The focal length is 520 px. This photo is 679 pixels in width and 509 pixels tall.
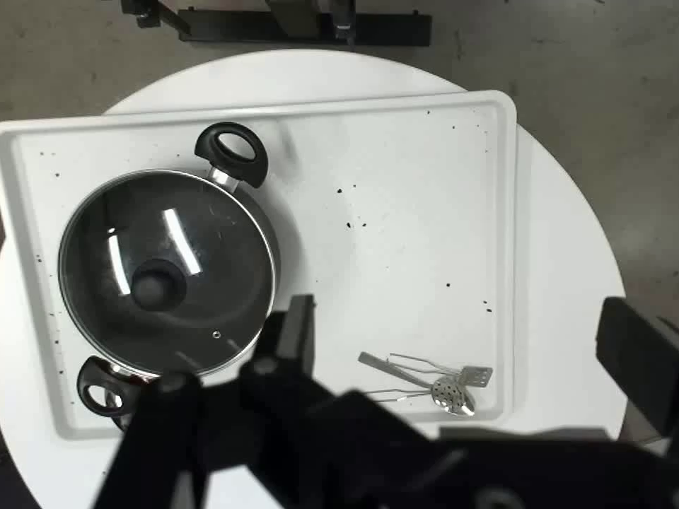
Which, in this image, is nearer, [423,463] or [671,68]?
[423,463]

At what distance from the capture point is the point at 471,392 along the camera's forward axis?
2.321 ft

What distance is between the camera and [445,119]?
632 millimetres

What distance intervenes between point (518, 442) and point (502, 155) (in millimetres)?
580

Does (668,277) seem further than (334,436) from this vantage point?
Yes

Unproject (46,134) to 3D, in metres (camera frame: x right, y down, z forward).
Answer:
(-0.373, -0.153, 0.676)

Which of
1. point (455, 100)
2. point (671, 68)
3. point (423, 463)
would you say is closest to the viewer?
point (423, 463)

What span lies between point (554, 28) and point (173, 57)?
97.2 cm

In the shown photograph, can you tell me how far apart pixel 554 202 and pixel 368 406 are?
24.55 inches

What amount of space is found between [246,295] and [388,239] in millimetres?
197

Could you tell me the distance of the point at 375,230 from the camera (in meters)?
0.667

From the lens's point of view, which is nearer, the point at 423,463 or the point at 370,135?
the point at 423,463

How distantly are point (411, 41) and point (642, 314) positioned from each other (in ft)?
4.107

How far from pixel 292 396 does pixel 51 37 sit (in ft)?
5.134

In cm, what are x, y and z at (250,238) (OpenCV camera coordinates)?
(-11.1, -2.0, 65.3)

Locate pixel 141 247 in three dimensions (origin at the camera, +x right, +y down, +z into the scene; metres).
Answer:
(-0.257, -0.010, 0.687)

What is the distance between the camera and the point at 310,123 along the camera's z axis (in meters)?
0.640

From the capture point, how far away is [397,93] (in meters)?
0.631

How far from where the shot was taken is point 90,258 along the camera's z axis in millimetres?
653

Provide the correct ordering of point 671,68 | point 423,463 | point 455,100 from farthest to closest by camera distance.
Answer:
1. point 671,68
2. point 455,100
3. point 423,463

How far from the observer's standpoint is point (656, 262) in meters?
1.417

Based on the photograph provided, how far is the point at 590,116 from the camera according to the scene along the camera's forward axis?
1342 mm

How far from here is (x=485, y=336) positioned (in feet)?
2.262
